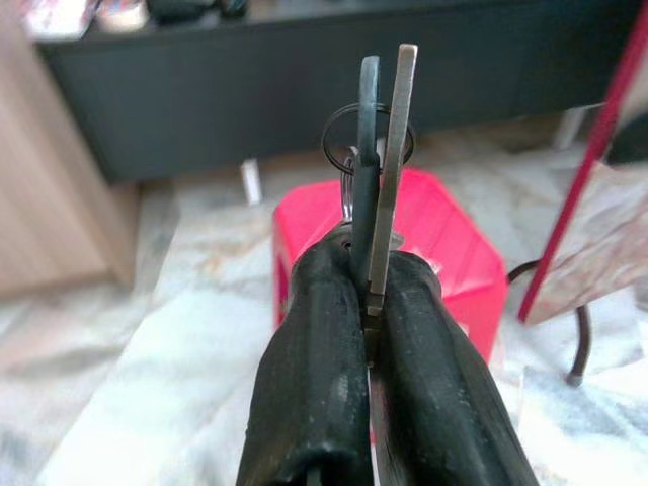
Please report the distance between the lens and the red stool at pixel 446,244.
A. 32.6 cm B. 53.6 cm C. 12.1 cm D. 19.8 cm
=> B
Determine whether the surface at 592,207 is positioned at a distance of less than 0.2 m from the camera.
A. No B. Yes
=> A
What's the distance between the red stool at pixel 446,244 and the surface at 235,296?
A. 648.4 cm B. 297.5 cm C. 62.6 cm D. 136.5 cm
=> C
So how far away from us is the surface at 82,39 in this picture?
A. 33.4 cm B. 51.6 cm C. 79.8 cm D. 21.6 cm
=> C
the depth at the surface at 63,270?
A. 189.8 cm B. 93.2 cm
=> B
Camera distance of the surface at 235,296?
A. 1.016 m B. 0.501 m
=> A
